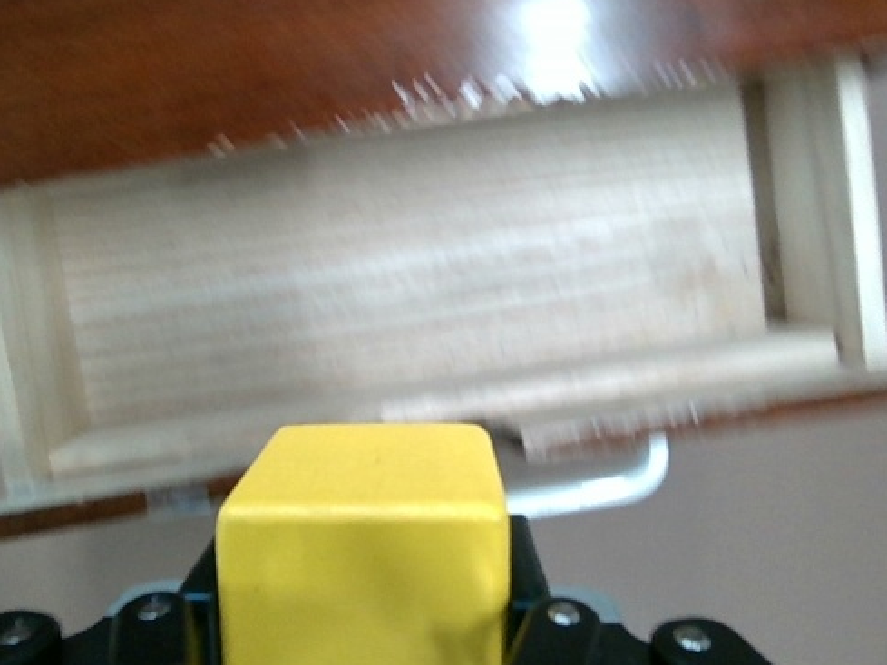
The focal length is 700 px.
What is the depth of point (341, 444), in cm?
15.3
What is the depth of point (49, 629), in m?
0.109
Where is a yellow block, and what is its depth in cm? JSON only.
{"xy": [361, 537], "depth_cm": 11.8}
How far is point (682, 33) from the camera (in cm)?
22.5
